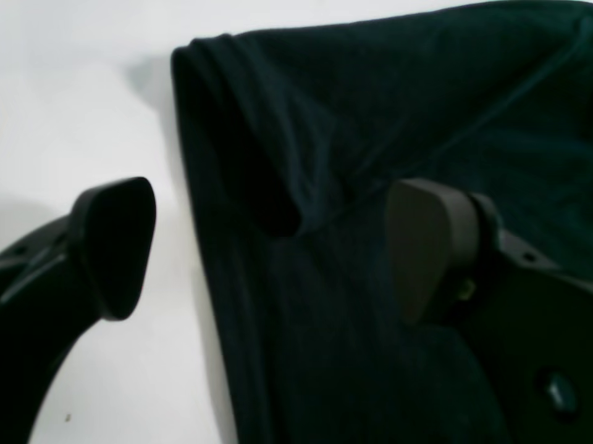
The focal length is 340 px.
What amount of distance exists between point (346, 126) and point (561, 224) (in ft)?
0.39

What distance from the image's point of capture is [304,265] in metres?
0.17

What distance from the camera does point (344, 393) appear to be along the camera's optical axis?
0.531ft

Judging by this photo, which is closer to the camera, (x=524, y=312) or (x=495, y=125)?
(x=524, y=312)

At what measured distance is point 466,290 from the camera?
0.08 m

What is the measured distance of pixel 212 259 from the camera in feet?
0.52

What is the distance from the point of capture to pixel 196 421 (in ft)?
0.49

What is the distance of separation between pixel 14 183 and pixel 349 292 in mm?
166

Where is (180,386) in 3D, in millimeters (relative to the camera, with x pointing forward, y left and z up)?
(150, 53, -76)

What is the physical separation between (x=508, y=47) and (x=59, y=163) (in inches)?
10.10

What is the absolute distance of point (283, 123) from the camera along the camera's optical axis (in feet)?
0.53

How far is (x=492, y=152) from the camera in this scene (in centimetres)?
17.5

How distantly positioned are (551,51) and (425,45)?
0.09m

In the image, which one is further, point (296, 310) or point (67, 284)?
point (296, 310)

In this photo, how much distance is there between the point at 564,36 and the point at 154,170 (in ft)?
0.85

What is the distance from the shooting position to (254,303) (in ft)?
0.52

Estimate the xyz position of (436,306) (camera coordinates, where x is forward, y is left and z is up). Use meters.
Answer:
(0.078, -0.032, -0.019)

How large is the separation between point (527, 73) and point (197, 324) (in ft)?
0.79

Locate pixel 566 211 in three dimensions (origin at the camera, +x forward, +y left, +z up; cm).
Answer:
(17.8, -13.8, 0.5)

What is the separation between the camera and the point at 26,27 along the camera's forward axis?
0.15 meters
